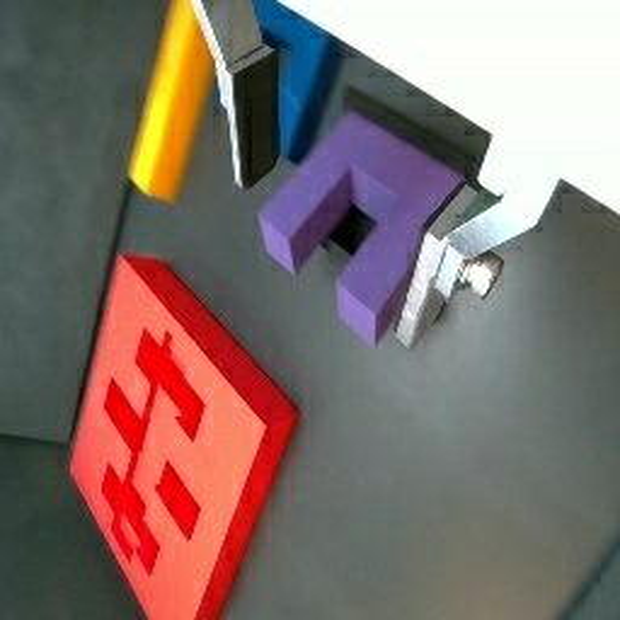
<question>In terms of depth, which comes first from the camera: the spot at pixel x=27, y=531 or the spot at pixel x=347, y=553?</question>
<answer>spot at pixel x=347, y=553</answer>
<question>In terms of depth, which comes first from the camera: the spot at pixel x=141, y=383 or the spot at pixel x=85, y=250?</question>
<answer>spot at pixel x=141, y=383</answer>
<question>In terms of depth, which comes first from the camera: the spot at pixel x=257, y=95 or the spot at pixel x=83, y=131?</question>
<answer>spot at pixel x=257, y=95</answer>
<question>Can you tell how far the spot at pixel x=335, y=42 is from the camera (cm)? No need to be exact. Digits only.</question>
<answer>31</answer>
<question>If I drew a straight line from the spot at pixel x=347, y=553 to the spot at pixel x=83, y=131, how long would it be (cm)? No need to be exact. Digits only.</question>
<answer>46</answer>
